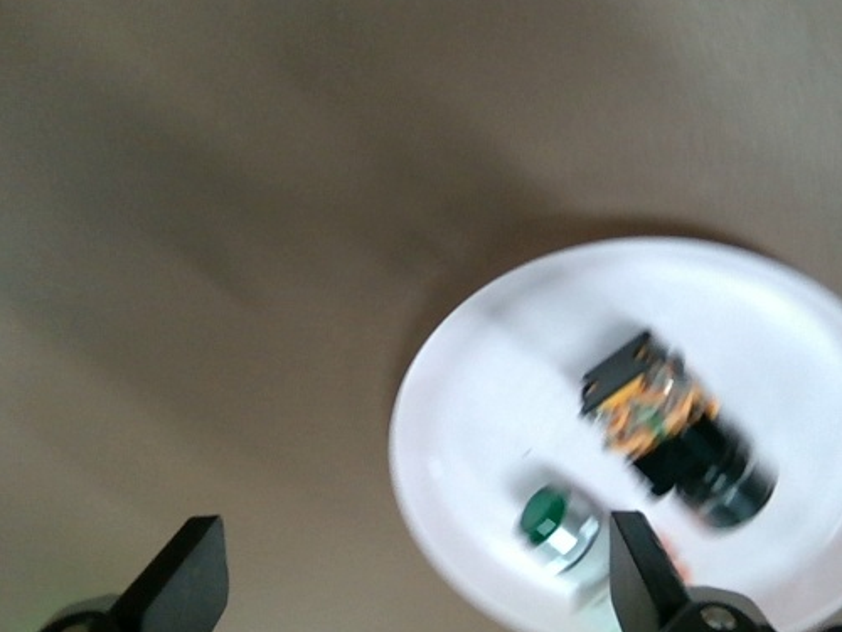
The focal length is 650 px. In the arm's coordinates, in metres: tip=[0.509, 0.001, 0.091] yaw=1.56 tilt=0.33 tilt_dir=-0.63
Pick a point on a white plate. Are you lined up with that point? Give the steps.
White plate: at (474, 386)
Going straight down, the gripper lands at: (475, 360)
Gap right in the image: about -0.001 m
Gap up in the image: about -0.013 m
Image right, in the arm's axes = (cos(yaw), sin(yaw)) = (cos(1.56), sin(1.56)) = (0.011, 1.000)
Image up, in the arm's axes = (-sin(yaw), cos(yaw)) = (-1.000, 0.011)
Move = gap right * image right + gap up * image up = -0.001 * (0.011, 1.000) + (-0.013) * (-1.000, 0.011) = (0.013, -0.001) m
Goal = tip + move = (0.509, 0.001) + (0.013, -0.001) = (0.522, 0.000) m
Distance to move = sqrt(0.013^2 + (-0.001)^2) = 0.013 m
Lined up (within 0.02 m)? 0.013 < 0.02, so yes
